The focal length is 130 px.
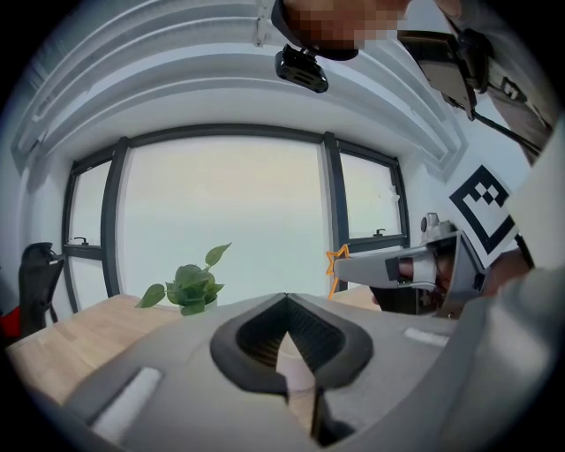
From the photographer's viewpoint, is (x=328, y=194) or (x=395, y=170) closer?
(x=328, y=194)

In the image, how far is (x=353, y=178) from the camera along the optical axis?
3.141 ft

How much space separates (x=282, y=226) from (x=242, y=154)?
55.0 cm

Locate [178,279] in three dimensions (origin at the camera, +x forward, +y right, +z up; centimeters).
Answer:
(23.0, -22.3, -11.3)

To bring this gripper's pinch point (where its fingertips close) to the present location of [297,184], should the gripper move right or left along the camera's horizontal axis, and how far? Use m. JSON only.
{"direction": "right", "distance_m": 0.090}

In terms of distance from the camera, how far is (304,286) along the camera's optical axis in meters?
0.847

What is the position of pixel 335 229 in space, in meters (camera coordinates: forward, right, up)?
(0.847, 0.346, -0.016)

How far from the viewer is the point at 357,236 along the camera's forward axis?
946 millimetres

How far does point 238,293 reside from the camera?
744mm

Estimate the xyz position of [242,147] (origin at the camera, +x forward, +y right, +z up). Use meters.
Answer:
(0.796, -0.276, 0.530)

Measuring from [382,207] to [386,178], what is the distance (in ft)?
1.055

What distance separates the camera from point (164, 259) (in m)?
0.643

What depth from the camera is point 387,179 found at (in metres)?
1.077

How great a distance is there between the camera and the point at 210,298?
30.4 centimetres

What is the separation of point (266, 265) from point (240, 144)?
2.679ft

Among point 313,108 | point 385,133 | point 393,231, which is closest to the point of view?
point 313,108

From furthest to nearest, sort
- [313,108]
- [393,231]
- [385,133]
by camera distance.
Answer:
[393,231]
[385,133]
[313,108]

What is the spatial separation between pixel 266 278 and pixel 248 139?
94.1cm

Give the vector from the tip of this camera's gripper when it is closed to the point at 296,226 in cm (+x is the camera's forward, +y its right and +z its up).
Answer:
(74.7, 7.4, 5.5)

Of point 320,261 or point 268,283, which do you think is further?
point 320,261

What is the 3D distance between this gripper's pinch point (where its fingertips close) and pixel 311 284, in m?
0.847

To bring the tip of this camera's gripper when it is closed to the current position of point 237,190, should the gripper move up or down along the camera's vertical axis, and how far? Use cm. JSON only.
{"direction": "up", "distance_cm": 27.7}

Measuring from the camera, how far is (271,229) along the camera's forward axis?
32.13 inches

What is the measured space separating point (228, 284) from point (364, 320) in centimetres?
82.5

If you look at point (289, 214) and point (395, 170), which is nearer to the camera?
point (289, 214)

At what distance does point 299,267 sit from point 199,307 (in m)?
0.686

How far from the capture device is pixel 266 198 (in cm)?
81.8
